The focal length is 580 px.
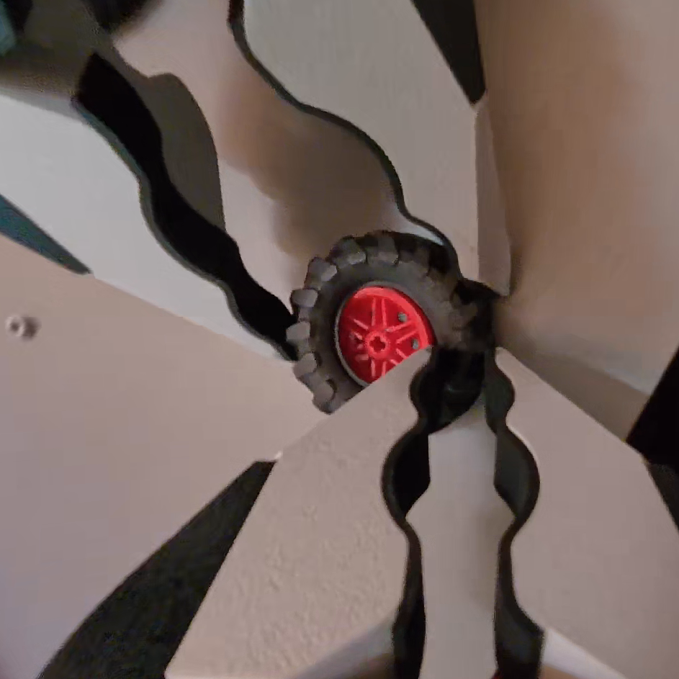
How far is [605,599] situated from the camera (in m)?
0.065

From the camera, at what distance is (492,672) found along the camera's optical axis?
170mm

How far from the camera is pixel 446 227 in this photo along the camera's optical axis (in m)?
0.127

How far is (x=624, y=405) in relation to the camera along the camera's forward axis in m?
0.152

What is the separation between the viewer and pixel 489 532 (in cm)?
16.9

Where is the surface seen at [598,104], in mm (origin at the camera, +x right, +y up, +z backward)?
(70, 62, -153)

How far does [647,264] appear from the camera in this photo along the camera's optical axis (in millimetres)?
149

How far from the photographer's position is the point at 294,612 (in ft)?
0.233

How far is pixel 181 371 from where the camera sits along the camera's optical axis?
20.9 cm

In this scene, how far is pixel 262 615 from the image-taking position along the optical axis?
0.234ft

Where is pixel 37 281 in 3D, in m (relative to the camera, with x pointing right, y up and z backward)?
(-0.099, 0.017, -0.229)
